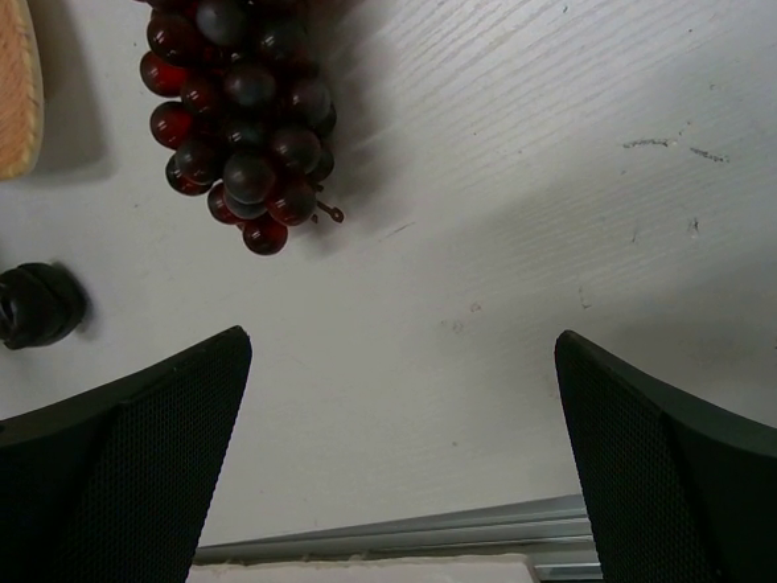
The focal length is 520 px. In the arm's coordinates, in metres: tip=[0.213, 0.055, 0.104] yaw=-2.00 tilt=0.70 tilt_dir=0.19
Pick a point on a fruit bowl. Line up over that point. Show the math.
Fruit bowl: pixel (21, 93)
Spot straight below the gripper: (505, 254)
Error right in the image ~ -0.279 m
Error up in the image ~ 0.068 m
Image right, in the arm's axes = (cos(yaw), sin(yaw)) = (cos(-2.00), sin(-2.00)) = (-0.416, -0.909)
Image up, in the arm's axes = (-sin(yaw), cos(yaw)) = (0.909, -0.416)
Move = error right * image right + error up * image up = -0.279 * (-0.416, -0.909) + 0.068 * (0.909, -0.416) = (0.178, 0.225) m
New position = tip + move = (0.213, 0.055) + (0.178, 0.225) = (0.391, 0.280) m
Length of the move = sqrt(0.178**2 + 0.225**2) = 0.287 m
Lined up before moving (within 0.02 m)? 0.287 >= 0.02, so no
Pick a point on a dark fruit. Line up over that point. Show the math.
Dark fruit: pixel (266, 235)
Spot straight below the gripper: (505, 254)
Error right in the image ~ -0.100 m
Error up in the image ~ 0.006 m
Image right, in the arm's axes = (cos(yaw), sin(yaw)) = (cos(-2.00), sin(-2.00)) = (-0.416, -0.909)
Image up, in the arm's axes = (-sin(yaw), cos(yaw)) = (0.909, -0.416)
Move = error right * image right + error up * image up = -0.100 * (-0.416, -0.909) + 0.006 * (0.909, -0.416) = (0.047, 0.088) m
New position = tip + move = (0.213, 0.055) + (0.047, 0.088) = (0.260, 0.143) m
Length of the move = sqrt(0.047**2 + 0.088**2) = 0.100 m
Lined up before moving (within 0.02 m)? 0.100 >= 0.02, so no
